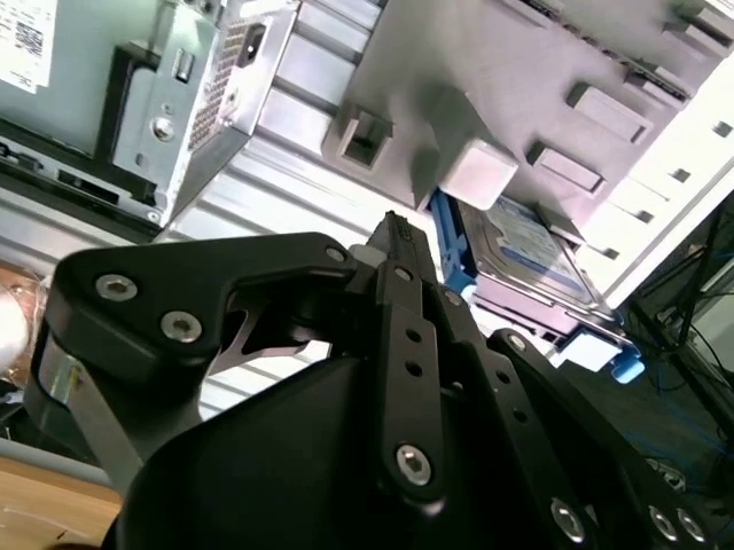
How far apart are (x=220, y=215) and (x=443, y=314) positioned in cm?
31.2

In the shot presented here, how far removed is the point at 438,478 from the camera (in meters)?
0.064

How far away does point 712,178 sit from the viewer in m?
0.352

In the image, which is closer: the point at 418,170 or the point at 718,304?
the point at 418,170

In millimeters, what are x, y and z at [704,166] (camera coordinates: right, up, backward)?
(263, 82, -348)

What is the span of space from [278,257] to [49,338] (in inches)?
1.79

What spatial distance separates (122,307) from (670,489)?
104 millimetres

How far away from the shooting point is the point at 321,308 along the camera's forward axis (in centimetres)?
11.1

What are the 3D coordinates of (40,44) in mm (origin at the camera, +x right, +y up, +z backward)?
(-126, 89, -175)

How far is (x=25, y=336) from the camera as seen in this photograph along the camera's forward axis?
1.462 feet

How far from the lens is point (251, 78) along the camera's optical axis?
0.313 meters

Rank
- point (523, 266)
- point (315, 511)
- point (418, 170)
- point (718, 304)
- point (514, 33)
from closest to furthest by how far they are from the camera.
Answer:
1. point (315, 511)
2. point (523, 266)
3. point (514, 33)
4. point (418, 170)
5. point (718, 304)

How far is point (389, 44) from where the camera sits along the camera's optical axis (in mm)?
308

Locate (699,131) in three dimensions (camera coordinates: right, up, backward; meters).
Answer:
(0.248, 0.105, -0.333)

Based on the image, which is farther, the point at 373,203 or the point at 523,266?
the point at 373,203

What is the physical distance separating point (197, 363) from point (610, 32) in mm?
341

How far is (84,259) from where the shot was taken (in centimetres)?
7.6

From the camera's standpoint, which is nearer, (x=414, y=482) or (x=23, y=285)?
(x=414, y=482)

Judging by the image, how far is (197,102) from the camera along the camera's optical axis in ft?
0.566

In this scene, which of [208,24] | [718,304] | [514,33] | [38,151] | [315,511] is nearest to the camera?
[315,511]

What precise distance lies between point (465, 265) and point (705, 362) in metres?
1.296

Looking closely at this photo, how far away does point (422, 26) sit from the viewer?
30.1 cm

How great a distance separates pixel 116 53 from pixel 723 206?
149.7 cm
